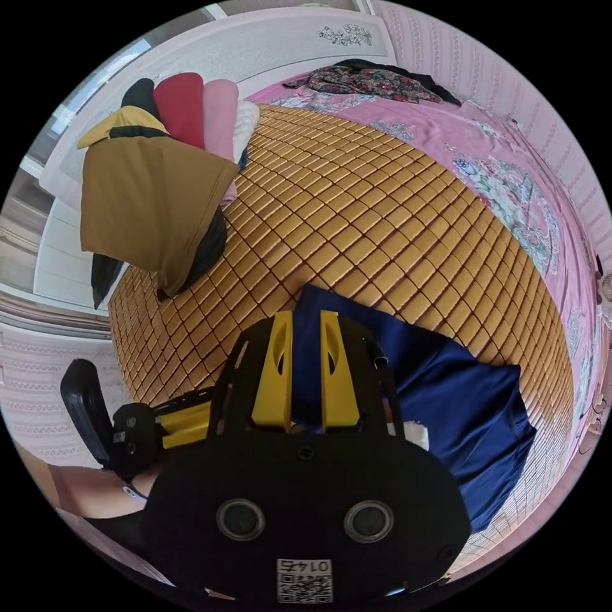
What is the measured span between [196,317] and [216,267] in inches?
3.40

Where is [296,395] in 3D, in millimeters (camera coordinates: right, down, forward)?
(-14, 100, 202)

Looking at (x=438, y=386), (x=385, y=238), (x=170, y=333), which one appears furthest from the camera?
(x=170, y=333)

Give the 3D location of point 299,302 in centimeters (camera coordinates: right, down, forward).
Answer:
(-1.1, -1.2, 21.8)

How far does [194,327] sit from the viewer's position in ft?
0.82

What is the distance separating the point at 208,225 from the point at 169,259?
81mm

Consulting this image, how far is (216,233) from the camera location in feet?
0.77

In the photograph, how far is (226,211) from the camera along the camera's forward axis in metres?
0.28

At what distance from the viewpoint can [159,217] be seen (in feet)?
0.60

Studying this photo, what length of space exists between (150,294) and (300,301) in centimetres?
33.4

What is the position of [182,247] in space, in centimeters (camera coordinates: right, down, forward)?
(-18.2, -9.3, 21.1)

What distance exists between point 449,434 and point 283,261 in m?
0.33

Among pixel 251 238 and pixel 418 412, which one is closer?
pixel 418 412

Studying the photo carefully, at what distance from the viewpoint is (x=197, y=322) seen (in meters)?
0.25

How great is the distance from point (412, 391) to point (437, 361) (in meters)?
0.04

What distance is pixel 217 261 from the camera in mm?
256

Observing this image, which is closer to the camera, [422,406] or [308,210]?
[422,406]

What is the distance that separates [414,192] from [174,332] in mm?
459

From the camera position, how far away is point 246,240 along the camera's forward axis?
252mm

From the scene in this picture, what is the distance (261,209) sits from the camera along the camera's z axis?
259 millimetres

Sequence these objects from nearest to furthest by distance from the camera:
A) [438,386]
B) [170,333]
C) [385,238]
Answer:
[438,386] → [385,238] → [170,333]

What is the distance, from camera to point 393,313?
0.20 metres

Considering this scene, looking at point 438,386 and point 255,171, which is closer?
point 438,386
